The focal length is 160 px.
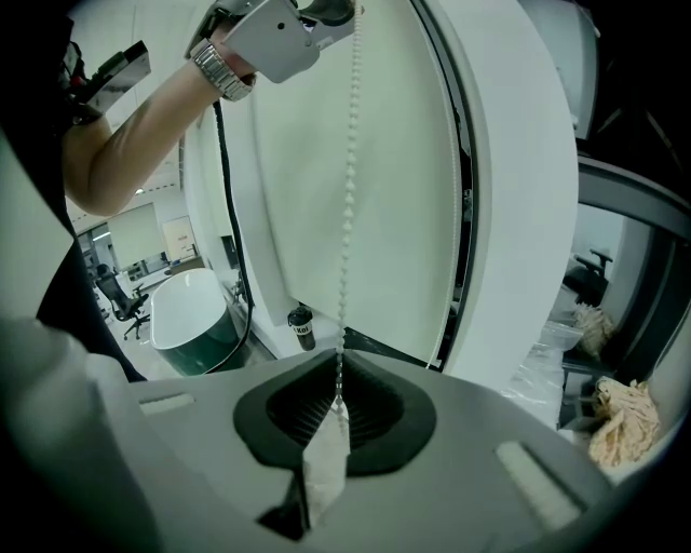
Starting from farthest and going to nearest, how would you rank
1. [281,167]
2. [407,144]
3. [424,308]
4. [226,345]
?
[226,345]
[281,167]
[424,308]
[407,144]

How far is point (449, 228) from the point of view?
0.27 meters

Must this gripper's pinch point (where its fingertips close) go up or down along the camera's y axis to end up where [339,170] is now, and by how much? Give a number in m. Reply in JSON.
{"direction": "up", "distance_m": 0.303}

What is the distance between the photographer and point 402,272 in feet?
1.22

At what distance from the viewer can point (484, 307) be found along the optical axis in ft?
0.48

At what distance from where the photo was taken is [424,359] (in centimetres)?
40.4

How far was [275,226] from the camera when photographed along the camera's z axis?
637 mm

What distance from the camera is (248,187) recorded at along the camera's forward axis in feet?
1.83

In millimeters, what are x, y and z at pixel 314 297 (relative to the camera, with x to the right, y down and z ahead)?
(-124, 106, 641)

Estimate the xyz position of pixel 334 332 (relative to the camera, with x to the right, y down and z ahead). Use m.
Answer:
(-0.050, 0.266, 0.681)

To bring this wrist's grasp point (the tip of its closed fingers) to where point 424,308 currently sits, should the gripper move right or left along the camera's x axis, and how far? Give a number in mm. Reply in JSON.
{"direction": "right", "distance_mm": 195}

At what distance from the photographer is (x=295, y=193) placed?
1.576ft

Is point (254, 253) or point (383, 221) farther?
point (254, 253)

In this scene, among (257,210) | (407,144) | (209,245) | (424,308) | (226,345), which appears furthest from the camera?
(209,245)

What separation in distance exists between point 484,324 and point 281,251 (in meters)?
0.71

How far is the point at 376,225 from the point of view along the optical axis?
0.37m

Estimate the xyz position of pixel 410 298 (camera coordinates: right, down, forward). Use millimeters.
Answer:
(157, 66, 373)

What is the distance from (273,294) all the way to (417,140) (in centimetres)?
76.7

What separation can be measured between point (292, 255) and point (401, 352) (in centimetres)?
52.0

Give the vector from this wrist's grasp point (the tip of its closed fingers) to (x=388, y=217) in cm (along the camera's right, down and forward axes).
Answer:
(10.2, -17.3, 23.9)

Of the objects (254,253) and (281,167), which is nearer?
(281,167)

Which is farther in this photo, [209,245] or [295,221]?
[209,245]

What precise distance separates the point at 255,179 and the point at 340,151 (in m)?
0.43

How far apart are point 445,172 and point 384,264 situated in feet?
0.77

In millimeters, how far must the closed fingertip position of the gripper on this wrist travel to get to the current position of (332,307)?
500

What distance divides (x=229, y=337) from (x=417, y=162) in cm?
123.6

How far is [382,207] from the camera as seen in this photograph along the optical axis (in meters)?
0.34
